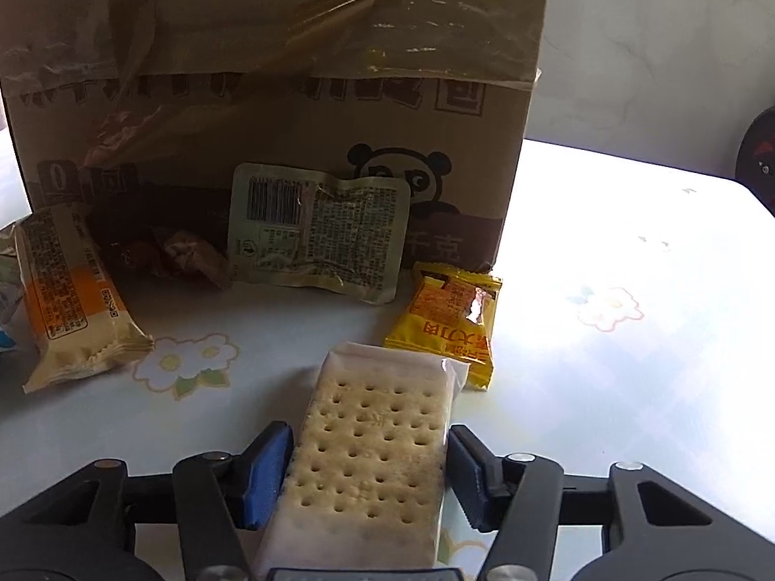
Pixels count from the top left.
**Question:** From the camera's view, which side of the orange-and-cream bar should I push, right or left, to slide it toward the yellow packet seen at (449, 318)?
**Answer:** left

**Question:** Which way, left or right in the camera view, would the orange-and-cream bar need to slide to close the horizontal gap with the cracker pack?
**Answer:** right

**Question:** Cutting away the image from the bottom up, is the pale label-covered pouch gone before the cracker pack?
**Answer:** no

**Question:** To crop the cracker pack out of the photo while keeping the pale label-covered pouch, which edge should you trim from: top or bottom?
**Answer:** bottom

